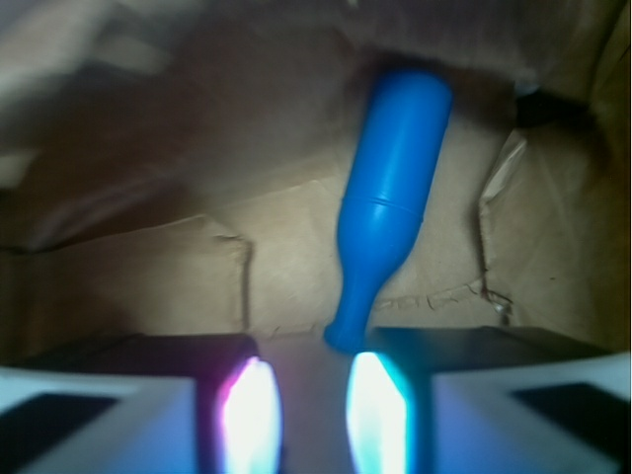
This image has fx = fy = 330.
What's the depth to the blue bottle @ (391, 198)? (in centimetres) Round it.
12

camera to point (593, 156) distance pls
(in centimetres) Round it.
13

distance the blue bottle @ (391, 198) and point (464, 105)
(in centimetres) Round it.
7

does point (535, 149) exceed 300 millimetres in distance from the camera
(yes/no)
no

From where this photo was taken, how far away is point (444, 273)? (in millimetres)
140

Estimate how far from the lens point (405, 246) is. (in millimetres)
123

